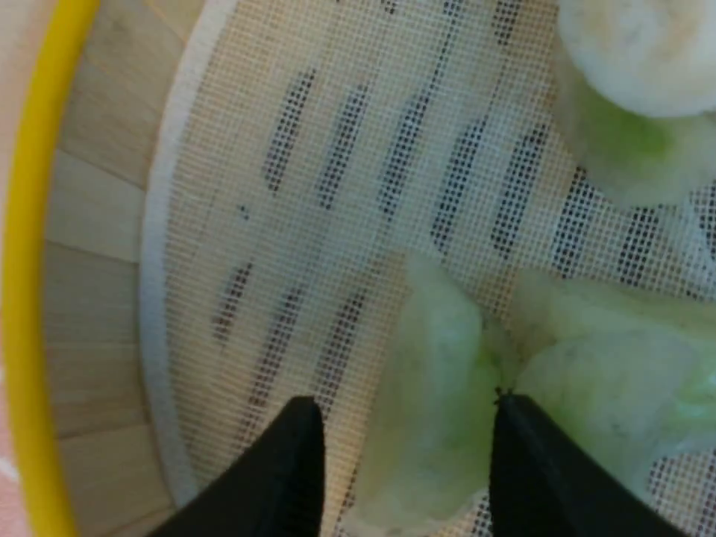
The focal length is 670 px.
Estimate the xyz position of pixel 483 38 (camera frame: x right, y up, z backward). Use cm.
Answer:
(2.7, 5.0, -14.7)

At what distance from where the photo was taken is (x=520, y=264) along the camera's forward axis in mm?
138

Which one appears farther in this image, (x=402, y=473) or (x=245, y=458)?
(x=402, y=473)

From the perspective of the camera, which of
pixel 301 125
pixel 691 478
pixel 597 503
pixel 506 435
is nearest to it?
pixel 597 503

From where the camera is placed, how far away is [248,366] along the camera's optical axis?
145mm

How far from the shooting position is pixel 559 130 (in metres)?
0.141

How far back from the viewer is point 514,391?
120 mm

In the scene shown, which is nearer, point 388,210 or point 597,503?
point 597,503

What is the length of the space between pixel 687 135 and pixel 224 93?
3.88 inches

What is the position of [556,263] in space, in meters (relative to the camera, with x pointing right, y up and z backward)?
(0.041, 0.001, -0.137)

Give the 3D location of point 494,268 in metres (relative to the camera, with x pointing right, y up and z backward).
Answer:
(0.028, 0.000, -0.139)

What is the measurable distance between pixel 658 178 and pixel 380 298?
62 mm

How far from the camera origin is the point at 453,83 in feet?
0.480

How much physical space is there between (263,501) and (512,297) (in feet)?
0.243

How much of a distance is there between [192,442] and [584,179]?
0.099m

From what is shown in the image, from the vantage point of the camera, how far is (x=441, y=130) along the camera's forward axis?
146 millimetres

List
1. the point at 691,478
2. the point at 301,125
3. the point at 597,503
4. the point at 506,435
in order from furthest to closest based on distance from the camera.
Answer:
the point at 301,125, the point at 691,478, the point at 506,435, the point at 597,503

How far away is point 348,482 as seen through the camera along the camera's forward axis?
13.9 cm

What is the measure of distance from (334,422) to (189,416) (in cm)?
3.1

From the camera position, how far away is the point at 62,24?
0.429 feet

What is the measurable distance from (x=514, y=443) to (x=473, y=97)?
7.8 cm

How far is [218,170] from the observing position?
15.2 centimetres
